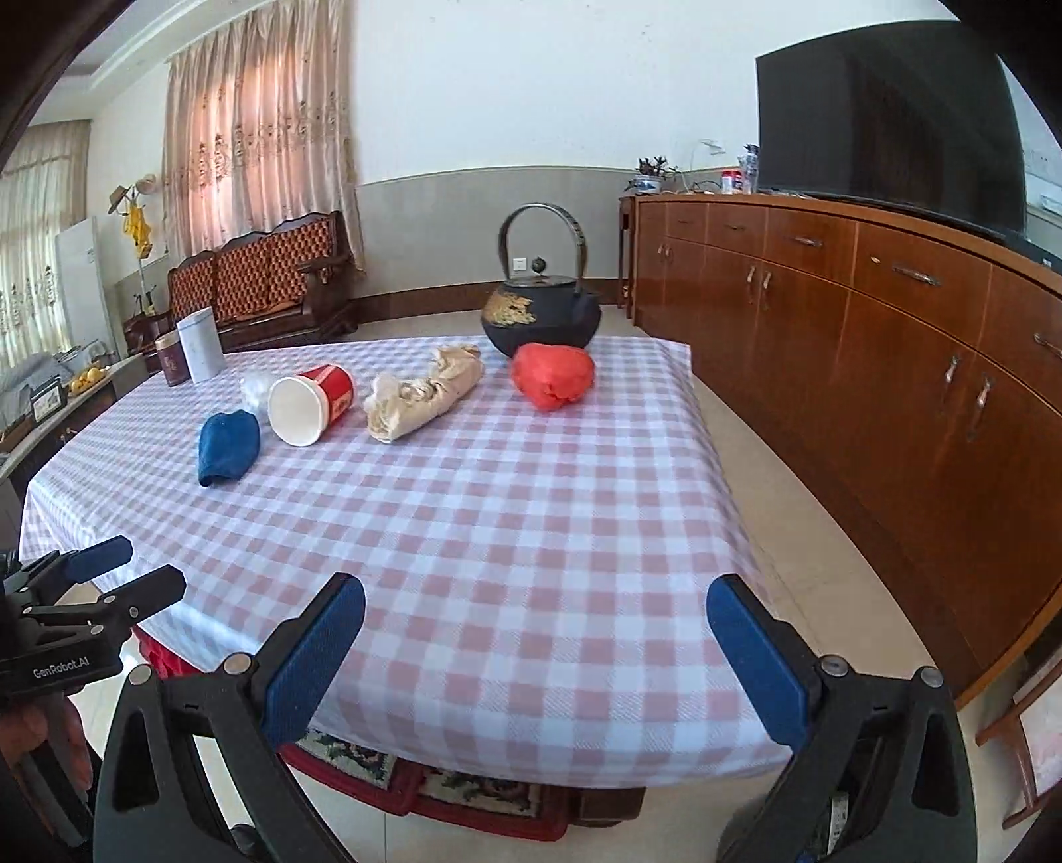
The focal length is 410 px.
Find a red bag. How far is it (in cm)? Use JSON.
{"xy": [555, 376], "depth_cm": 33.3}
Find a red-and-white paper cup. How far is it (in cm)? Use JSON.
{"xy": [311, 399], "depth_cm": 32.2}
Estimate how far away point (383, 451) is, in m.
0.328
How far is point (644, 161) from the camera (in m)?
1.883
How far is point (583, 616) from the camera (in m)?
0.189
